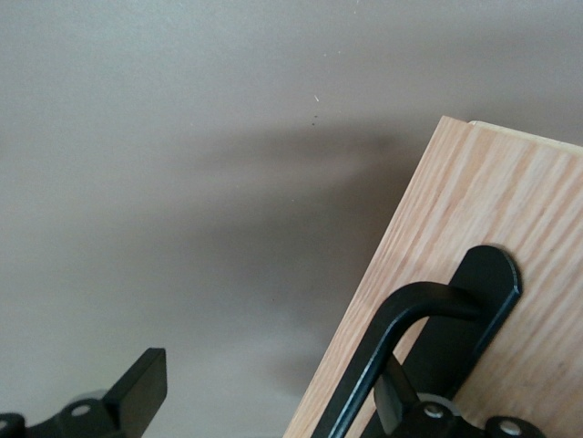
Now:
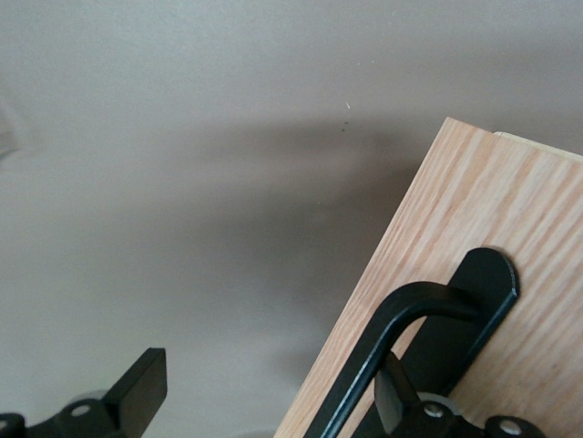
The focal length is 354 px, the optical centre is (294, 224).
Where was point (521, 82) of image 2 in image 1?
[495, 69]
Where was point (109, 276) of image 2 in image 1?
[81, 283]
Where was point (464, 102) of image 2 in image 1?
[437, 91]
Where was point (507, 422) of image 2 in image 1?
on the gripper
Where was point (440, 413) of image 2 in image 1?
on the gripper
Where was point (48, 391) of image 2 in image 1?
[25, 405]
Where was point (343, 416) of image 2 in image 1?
moved
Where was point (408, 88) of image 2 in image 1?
[378, 78]
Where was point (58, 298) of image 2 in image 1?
[30, 308]
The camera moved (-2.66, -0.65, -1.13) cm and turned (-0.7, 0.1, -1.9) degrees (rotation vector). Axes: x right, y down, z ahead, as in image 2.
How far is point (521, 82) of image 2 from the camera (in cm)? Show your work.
In image 1: (495, 69)
Lens distortion: small
Corrected for the turn = (495, 69) rotated by (0.7, -0.1, 1.9) degrees = (500, 71)
Parallax in x = 500 - 521 = -21 px
Pixels from centre = 500 - 294 = 206 px
Depth = (focal length × move right - pixels from centre × move ahead) / parallax = (354 × (-2.66) - 206 × (-1.13)) / (-21) = (-941.64 - (-232.78)) / (-21) = -708.86 / (-21) = 33.8 cm
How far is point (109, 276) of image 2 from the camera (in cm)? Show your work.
In image 1: (81, 283)
Lens distortion: small
Corrected for the turn = (81, 283) rotated by (0.7, -0.1, 1.9) degrees = (79, 272)
Parallax in x = 79 - 109 = -30 px
Pixels from centre = 79 - 294 = -215 px
Depth = (focal length × move right - pixels from centre × move ahead) / parallax = (354 × (-2.66) - (-215) × (-1.13)) / (-30) = (-941.64 - 242.95) / (-30) = -1184.59 / (-30) = 39.5 cm
